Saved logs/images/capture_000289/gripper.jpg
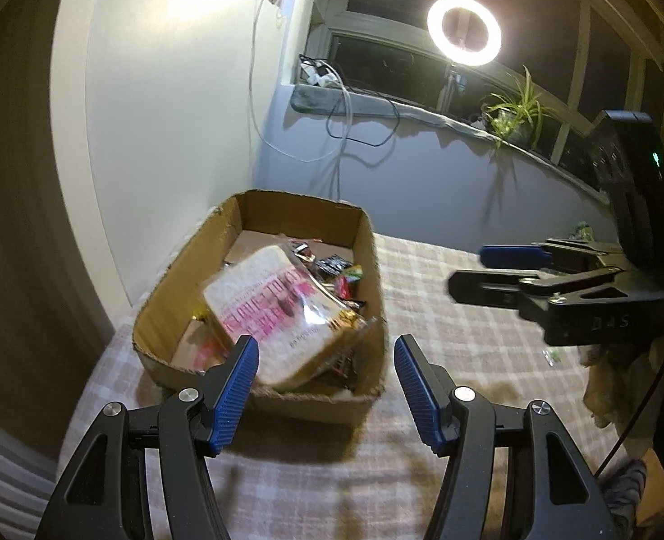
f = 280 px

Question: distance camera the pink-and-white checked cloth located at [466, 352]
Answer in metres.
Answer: 0.268 meters

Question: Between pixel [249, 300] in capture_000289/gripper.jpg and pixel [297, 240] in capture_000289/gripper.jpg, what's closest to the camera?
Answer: pixel [249, 300] in capture_000289/gripper.jpg

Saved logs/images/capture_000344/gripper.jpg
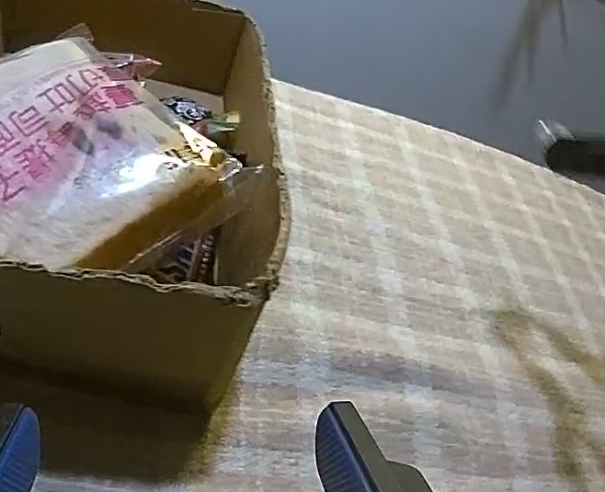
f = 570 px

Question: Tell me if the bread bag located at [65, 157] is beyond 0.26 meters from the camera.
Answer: no

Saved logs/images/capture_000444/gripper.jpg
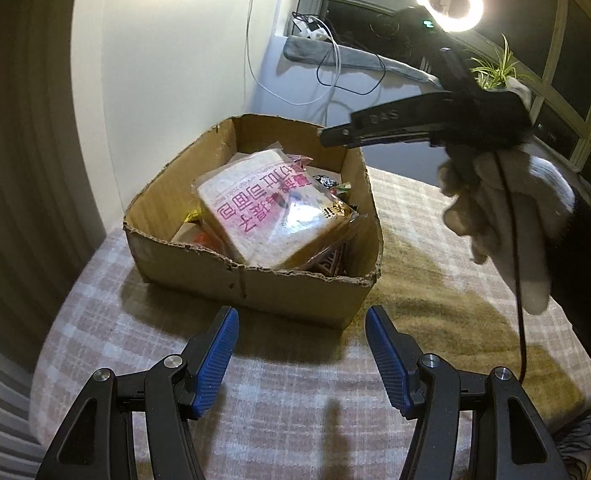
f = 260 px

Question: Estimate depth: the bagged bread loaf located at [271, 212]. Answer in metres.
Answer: 0.181 meters

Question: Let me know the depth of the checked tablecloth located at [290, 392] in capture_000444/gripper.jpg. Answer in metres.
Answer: 0.142 meters

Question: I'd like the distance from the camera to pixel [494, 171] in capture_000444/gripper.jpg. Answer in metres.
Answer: 0.127 meters

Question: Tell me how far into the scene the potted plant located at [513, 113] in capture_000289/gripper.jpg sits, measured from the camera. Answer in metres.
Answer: 0.614 meters

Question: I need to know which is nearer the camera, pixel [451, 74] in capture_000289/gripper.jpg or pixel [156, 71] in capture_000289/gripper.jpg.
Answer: pixel [156, 71] in capture_000289/gripper.jpg

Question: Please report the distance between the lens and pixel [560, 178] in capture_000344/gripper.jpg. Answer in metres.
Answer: 0.500 meters

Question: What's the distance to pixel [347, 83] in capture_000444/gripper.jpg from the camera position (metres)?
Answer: 0.646 meters

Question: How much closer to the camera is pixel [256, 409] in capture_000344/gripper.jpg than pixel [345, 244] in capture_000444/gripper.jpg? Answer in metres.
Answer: 0.030 meters

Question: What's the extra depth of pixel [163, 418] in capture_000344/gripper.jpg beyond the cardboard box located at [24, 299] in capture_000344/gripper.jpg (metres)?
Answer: 0.042 meters

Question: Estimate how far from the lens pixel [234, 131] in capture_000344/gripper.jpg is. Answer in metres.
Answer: 0.287 meters

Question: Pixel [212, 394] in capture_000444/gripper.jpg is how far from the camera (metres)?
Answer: 0.077 meters

